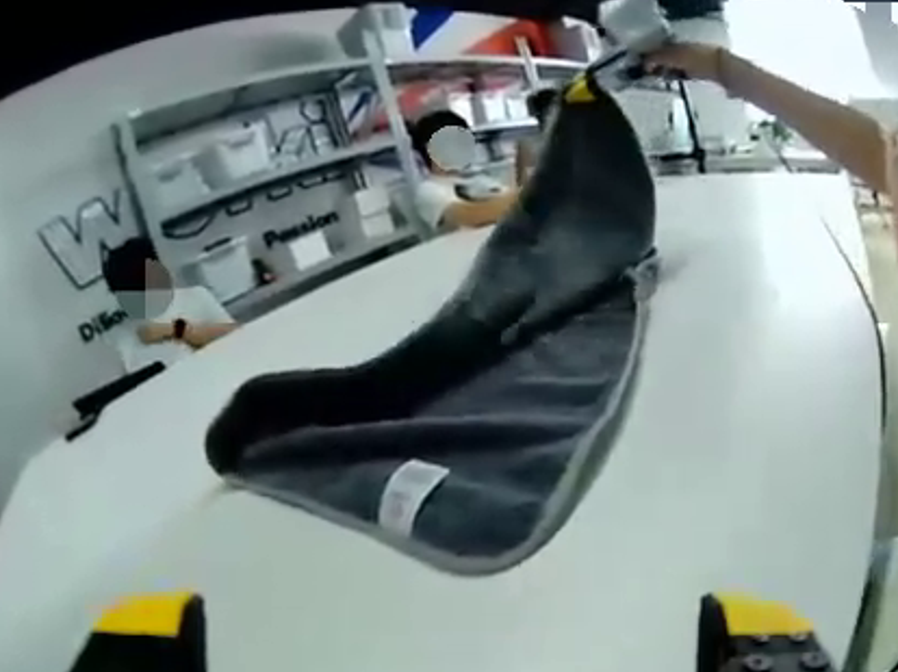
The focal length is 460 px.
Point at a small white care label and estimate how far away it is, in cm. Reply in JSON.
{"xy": [413, 480], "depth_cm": 27.9}
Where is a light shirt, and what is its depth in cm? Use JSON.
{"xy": [191, 304], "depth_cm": 156.2}
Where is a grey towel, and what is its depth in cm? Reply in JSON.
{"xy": [456, 445], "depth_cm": 30.6}
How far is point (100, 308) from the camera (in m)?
2.014
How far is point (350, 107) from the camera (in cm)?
309.4
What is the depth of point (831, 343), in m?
0.301
